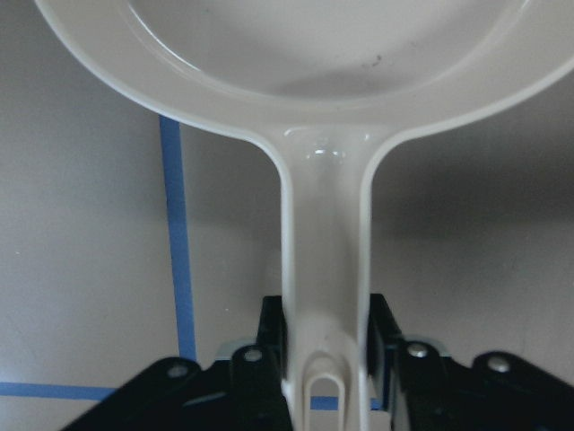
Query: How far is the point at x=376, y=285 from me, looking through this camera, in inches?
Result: The point at x=376, y=285 sits 9 inches from the camera.
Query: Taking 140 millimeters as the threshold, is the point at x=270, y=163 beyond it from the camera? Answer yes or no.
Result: Yes
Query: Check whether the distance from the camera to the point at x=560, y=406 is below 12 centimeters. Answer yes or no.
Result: Yes
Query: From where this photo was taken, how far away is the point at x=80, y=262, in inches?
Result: The point at x=80, y=262 has a depth from the camera of 9 inches.
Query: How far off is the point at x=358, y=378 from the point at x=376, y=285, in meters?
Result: A straight line from the point at x=376, y=285 to the point at x=358, y=378 would be 0.08 meters long.
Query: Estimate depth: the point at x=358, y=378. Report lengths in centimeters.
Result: In camera coordinates, the point at x=358, y=378 has a depth of 15 centimeters.
